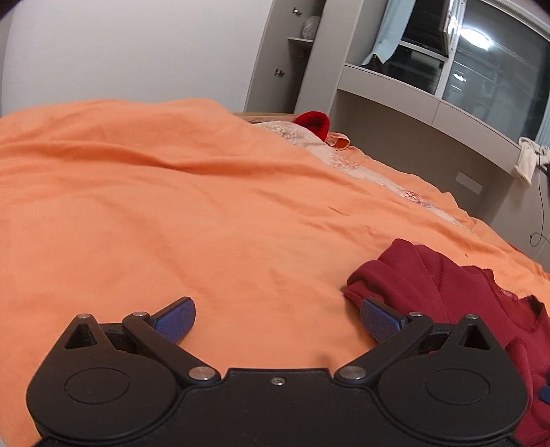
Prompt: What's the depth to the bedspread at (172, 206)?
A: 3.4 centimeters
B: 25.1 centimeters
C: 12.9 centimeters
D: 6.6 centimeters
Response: B

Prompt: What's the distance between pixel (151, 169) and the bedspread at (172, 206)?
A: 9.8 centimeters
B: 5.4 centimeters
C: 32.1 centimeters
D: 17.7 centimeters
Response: A

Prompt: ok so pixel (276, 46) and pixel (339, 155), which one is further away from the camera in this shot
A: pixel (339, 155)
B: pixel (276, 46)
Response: B

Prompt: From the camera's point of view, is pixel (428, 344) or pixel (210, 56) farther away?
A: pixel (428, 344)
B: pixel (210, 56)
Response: B

